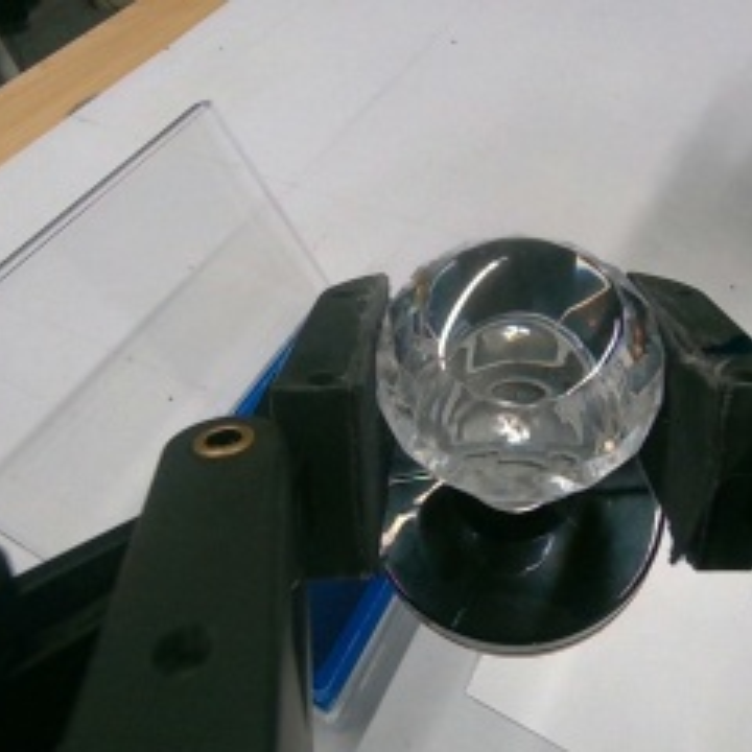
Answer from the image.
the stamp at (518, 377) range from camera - 10 centimeters
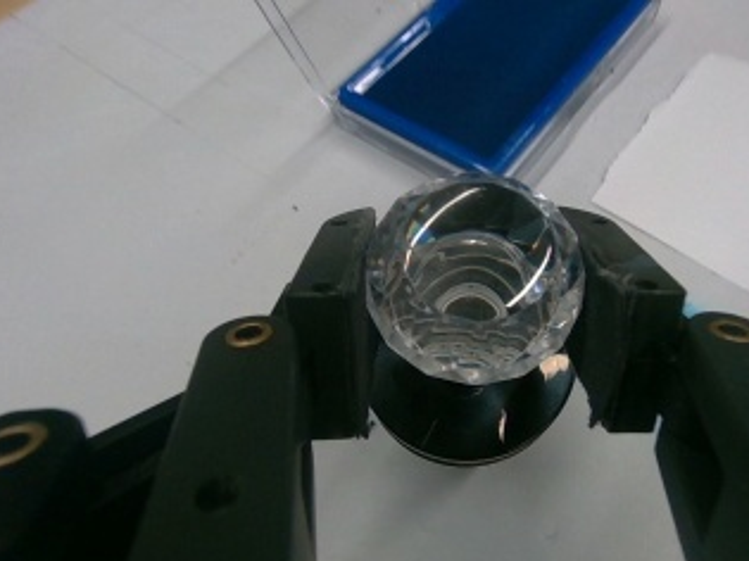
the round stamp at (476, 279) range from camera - 10 centimeters
